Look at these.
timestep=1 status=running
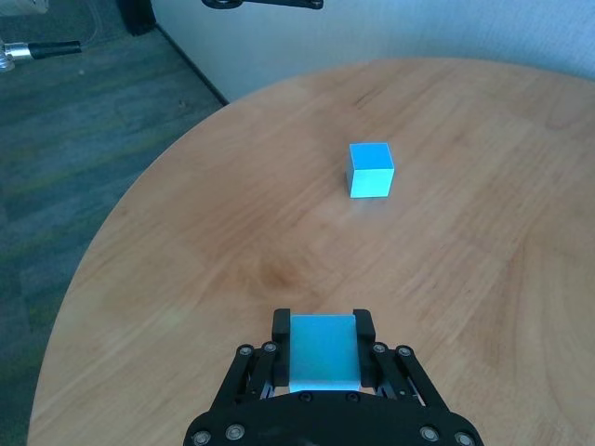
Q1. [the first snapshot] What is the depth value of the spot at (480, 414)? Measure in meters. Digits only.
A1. 0.195

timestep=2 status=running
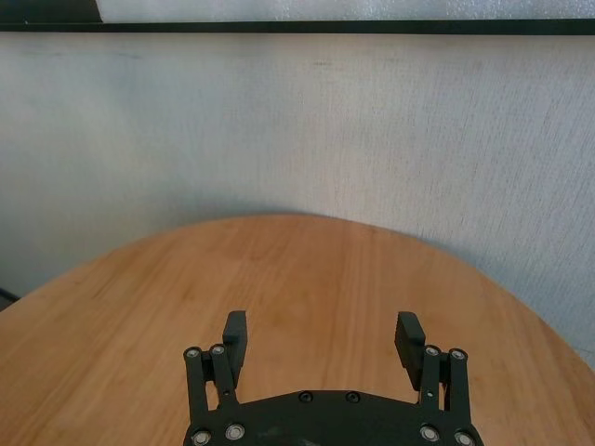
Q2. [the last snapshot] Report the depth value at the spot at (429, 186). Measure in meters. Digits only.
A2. 0.435

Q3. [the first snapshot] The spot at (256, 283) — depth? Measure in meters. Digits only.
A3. 0.246

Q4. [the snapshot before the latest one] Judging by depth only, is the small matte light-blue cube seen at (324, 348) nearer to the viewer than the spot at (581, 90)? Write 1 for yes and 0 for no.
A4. 1

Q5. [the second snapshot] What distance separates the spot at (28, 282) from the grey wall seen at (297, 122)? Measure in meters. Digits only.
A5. 1.293

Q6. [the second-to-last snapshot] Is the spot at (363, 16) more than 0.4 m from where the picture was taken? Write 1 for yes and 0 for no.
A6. 1

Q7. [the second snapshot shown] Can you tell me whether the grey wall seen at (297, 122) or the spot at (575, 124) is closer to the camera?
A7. spot at (575, 124)

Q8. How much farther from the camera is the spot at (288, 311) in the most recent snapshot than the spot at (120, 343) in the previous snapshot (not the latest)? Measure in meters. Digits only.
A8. 0.154

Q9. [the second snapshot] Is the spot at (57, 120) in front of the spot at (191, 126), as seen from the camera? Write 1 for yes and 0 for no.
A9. 0

